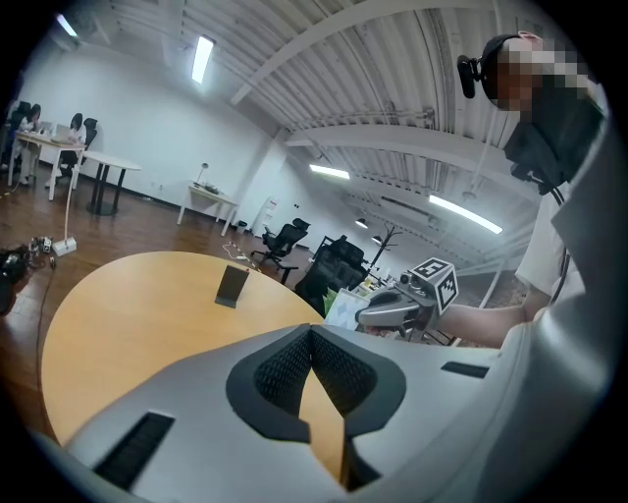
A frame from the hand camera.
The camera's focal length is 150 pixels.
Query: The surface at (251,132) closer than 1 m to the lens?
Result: No.
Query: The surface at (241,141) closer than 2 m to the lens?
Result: No.
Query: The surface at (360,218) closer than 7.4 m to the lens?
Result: Yes.
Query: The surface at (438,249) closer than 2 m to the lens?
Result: No.
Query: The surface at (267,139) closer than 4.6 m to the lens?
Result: Yes.
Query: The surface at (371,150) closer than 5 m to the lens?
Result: Yes.
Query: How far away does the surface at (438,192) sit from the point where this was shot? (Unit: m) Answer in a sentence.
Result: The estimated depth of the surface at (438,192) from the camera is 2.41 m.
